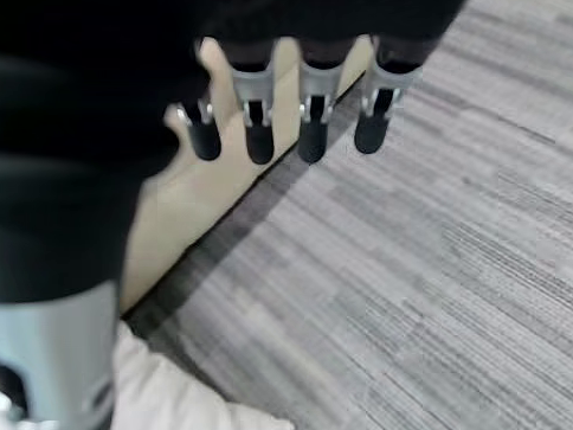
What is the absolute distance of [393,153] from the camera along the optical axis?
2.400ft

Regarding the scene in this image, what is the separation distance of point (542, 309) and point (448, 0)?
0.610 m

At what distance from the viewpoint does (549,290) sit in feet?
1.813

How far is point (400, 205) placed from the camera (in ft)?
2.212

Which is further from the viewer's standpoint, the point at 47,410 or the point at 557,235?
the point at 557,235

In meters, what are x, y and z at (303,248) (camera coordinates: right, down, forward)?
(0.032, 0.061, 0.677)

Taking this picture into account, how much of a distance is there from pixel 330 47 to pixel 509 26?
2.974 feet

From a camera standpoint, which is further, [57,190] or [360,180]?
[360,180]

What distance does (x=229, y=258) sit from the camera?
701 millimetres

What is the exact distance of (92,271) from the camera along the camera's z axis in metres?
0.063

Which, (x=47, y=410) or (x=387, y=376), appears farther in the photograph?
(x=387, y=376)

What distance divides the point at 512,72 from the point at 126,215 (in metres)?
0.891

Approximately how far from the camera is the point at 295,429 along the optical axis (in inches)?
21.34

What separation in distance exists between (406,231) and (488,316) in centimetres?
18.0

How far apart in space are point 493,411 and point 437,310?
0.147 meters

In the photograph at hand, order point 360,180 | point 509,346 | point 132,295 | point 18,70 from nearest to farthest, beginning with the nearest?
point 18,70 < point 509,346 < point 132,295 < point 360,180

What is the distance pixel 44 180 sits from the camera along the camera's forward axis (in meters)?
0.053

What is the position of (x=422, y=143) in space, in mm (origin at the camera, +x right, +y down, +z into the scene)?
(264, -138, 726)

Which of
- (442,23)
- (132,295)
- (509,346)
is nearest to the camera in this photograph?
(442,23)

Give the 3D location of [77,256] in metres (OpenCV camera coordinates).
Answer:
(-0.033, 0.007, 0.060)

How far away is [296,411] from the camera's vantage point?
0.553 m

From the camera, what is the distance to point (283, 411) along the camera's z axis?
557 millimetres

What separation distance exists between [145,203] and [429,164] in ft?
1.657
